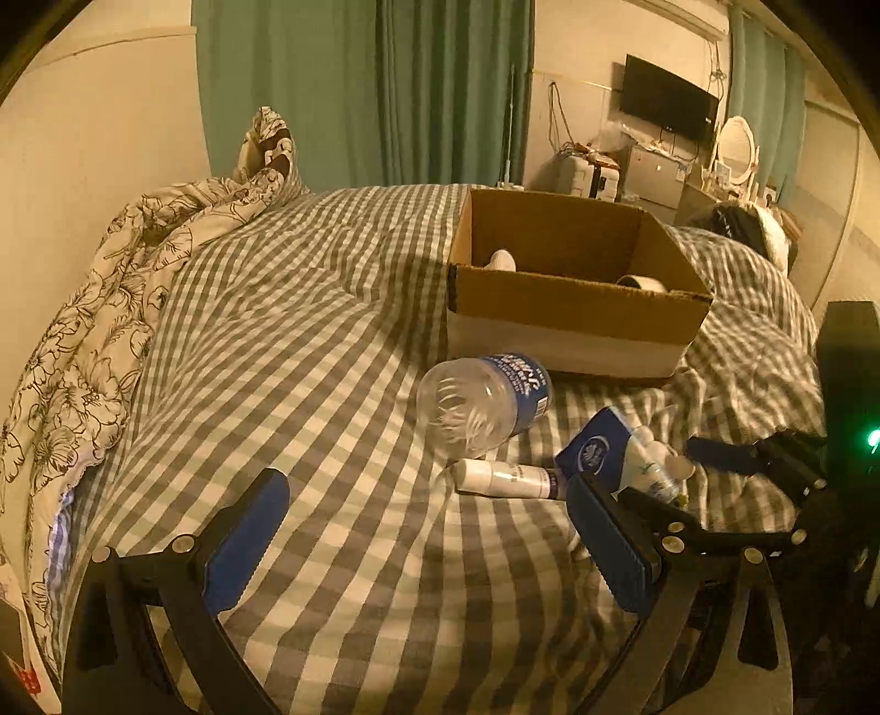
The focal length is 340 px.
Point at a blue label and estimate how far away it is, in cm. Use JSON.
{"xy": [524, 389], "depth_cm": 21.2}
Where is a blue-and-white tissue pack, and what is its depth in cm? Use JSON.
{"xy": [599, 450], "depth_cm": 18.5}
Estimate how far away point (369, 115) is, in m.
1.52
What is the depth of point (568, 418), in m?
0.26
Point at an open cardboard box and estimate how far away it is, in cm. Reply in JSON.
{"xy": [572, 313], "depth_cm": 22.4}
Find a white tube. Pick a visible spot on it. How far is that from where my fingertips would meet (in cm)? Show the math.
Where the fingertips would meet: pixel (426, 465), depth ~ 13.1 cm
White tube: pixel (506, 477), depth ~ 19.3 cm
Ahead = object depth - fingertip depth = 19.3 - 13.1 = 6.2 cm
Right of the fingertips ~ 4.8 cm
Down from the fingertips ~ 2.6 cm
Distance = sqrt(ahead**2 + right**2 + down**2) = sqrt(6.2**2 + 4.8**2 + 2.6**2) = 8.3 cm
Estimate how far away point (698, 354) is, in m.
0.27
